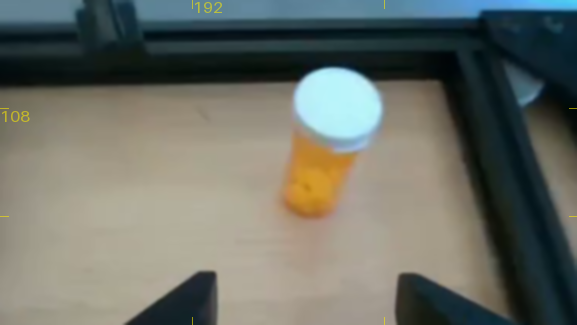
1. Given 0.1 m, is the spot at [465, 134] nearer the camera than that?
No
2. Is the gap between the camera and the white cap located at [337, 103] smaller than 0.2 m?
Yes
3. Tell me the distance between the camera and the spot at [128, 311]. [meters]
0.173 m
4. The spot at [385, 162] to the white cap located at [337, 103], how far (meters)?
0.074 m
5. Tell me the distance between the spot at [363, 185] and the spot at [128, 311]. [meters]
0.107 m
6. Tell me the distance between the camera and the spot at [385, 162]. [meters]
0.220 m
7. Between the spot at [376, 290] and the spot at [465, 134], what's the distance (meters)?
0.085 m
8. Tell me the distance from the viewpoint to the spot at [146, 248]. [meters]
0.186 m
